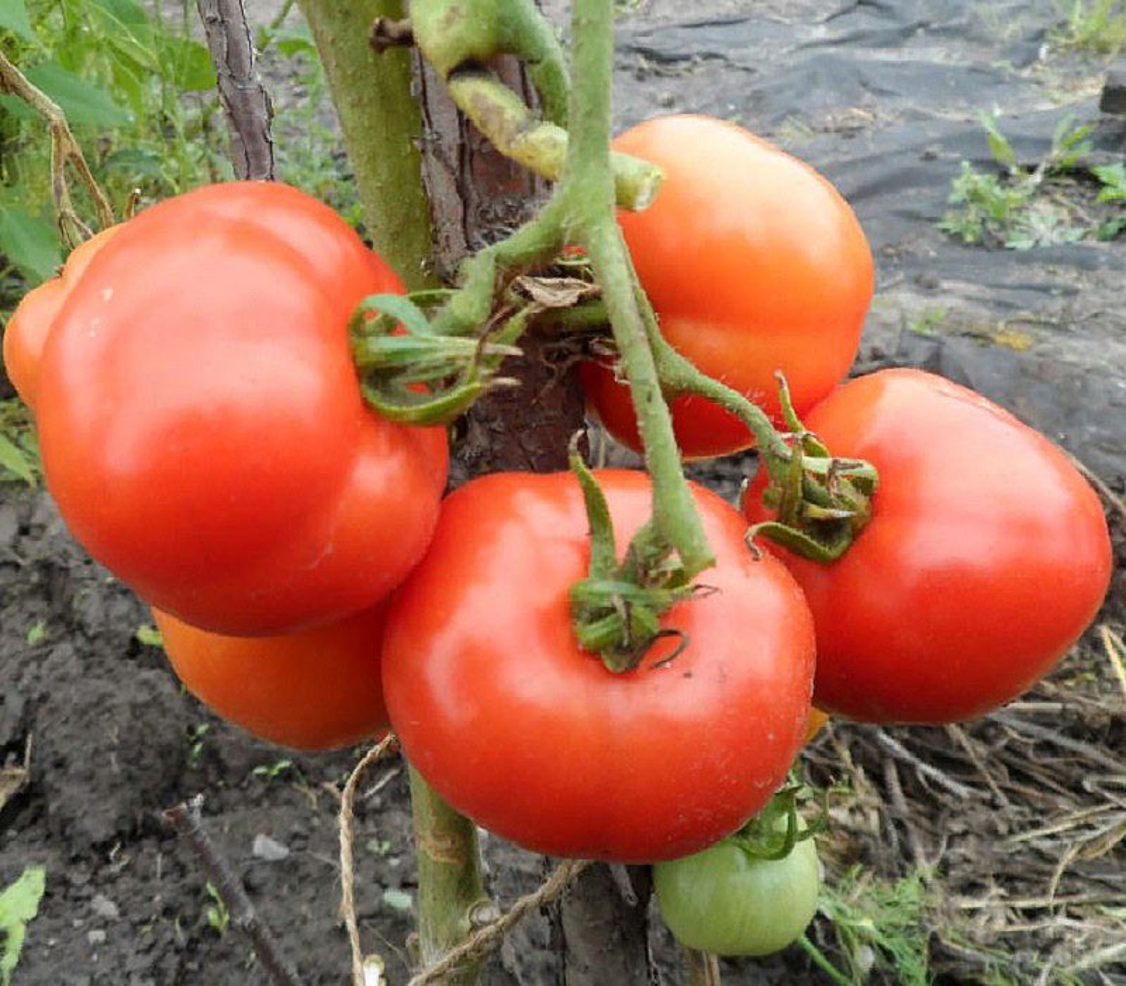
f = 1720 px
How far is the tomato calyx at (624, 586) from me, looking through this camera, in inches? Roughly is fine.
The tomato calyx at (624, 586) sits about 12 in away.

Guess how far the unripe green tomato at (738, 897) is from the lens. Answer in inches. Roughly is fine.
Somewhere near 18 in.

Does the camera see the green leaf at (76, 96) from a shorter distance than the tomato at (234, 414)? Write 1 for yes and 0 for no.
0

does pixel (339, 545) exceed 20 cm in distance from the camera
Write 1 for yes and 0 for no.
1

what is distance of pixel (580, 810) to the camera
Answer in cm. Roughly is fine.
Maybe 31 cm.

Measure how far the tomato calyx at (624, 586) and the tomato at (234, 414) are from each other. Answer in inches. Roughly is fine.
Around 3 in.

